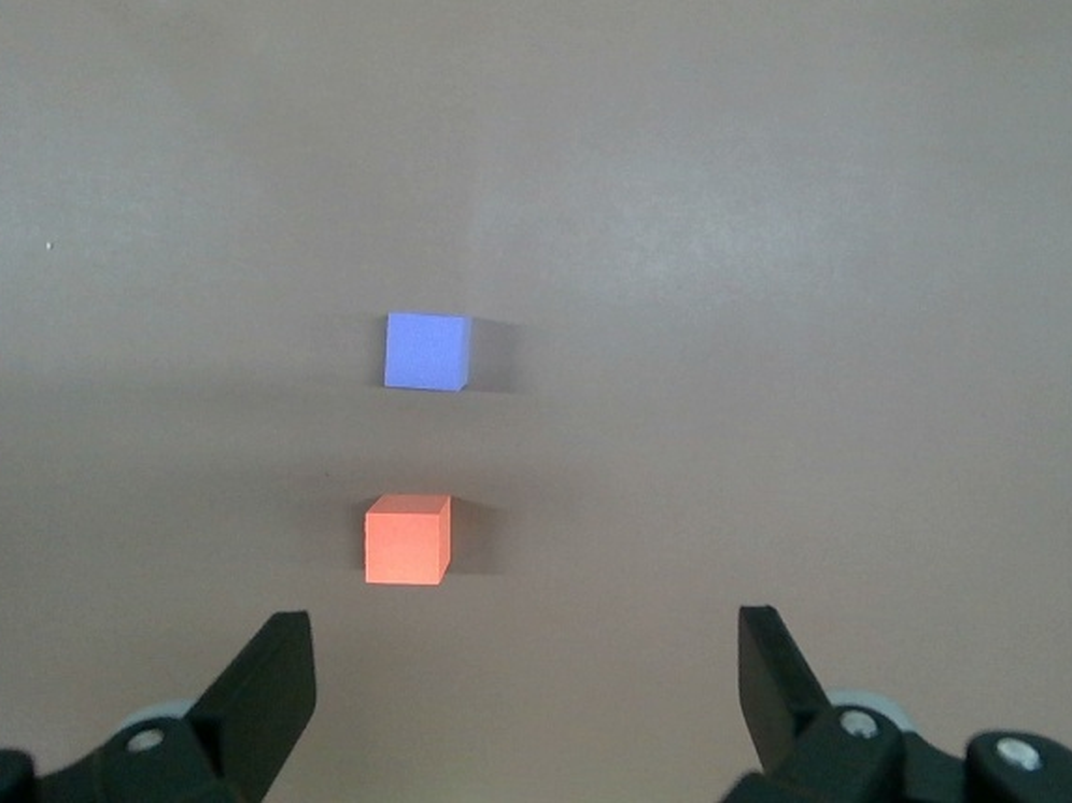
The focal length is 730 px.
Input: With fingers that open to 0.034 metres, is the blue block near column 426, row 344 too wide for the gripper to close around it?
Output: Yes
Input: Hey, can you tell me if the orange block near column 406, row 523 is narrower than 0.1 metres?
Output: Yes
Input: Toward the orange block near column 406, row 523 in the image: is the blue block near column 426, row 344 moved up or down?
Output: Down
